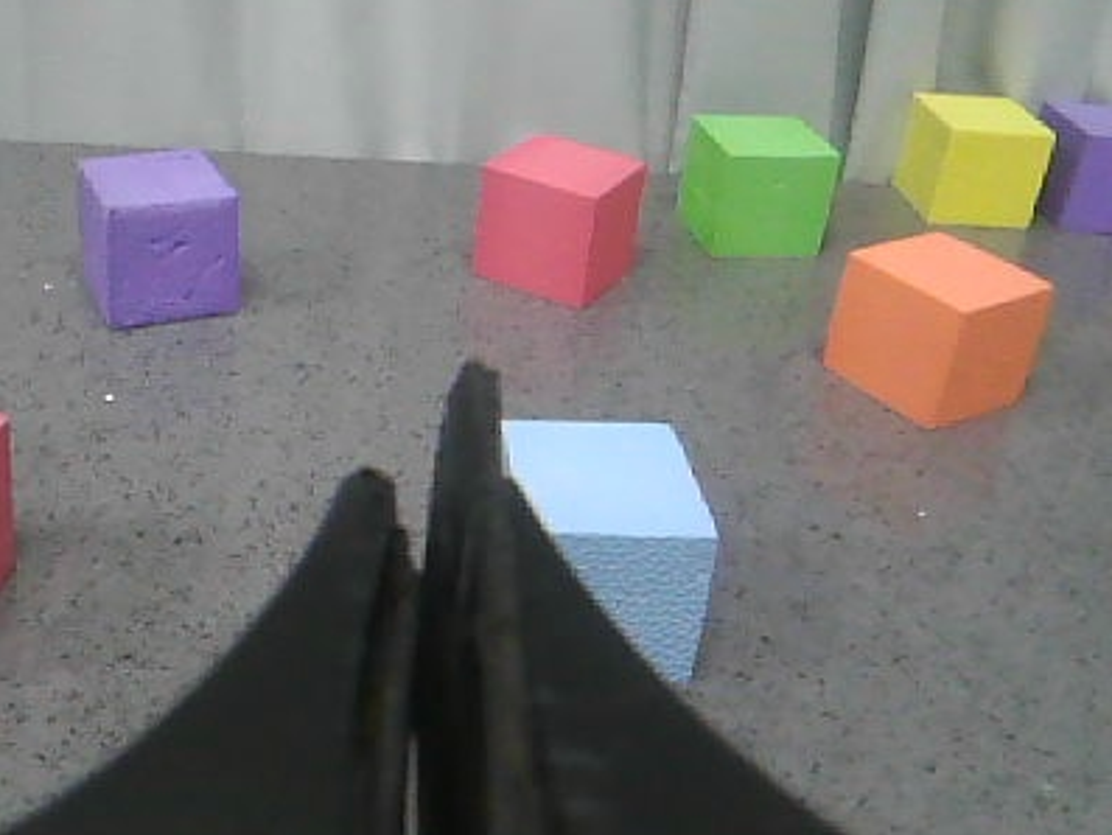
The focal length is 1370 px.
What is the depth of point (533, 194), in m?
0.652
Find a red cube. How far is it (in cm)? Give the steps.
Position in the image: (558, 225)
Endpoints: (480, 209), (638, 232)
Size in pixels = sqrt((638 - 480)^2 + (232 - 209)^2) = 160 px
Real size: about 8.1 cm
Depth = focal length * real size / size in pixels = 1370 * 8.1 / 160 = 69.4 cm
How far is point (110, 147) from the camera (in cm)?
80.3
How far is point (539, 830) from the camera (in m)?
0.069
